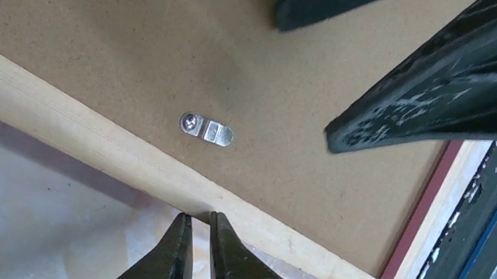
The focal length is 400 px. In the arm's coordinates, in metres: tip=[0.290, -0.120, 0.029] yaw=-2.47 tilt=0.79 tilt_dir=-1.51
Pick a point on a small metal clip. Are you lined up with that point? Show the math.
Small metal clip: pixel (198, 125)
Spot straight below the gripper: (200, 222)
Gap right in the picture: about 0.005 m
Gap up in the picture: about 0.035 m
Picture right, in the arm's axes = (cos(yaw), sin(yaw)) = (cos(-2.47), sin(-2.47)) = (-0.783, -0.622)
Picture up, in the arm's axes = (-sin(yaw), cos(yaw)) = (0.622, -0.783)
Move = gap right * picture right + gap up * picture up = 0.005 * (-0.783, -0.622) + 0.035 * (0.622, -0.783) = (0.018, -0.031) m
Target = tip + move = (0.290, -0.120) + (0.018, -0.031) = (0.308, -0.151) m
Distance to move = sqrt(0.018^2 + (-0.031)^2) = 0.036 m
Lined up (within 0.02 m)? 0.036 >= 0.02, so no
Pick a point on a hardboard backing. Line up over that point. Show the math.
Hardboard backing: pixel (138, 28)
Spot straight below the gripper: (200, 222)
Gap right in the picture: about -0.019 m
Gap up in the picture: about 0.069 m
Picture right, in the arm's axes = (cos(yaw), sin(yaw)) = (cos(-2.47), sin(-2.47)) = (-0.783, -0.622)
Picture up, in the arm's axes = (-sin(yaw), cos(yaw)) = (0.622, -0.783)
Move = gap right * picture right + gap up * picture up = -0.019 * (-0.783, -0.622) + 0.069 * (0.622, -0.783) = (0.058, -0.042) m
Target = tip + move = (0.290, -0.120) + (0.058, -0.042) = (0.348, -0.162) m
Distance to move = sqrt(0.058^2 + (-0.042)^2) = 0.072 m
Lined up before moving (within 0.02 m)? 0.072 >= 0.02, so no
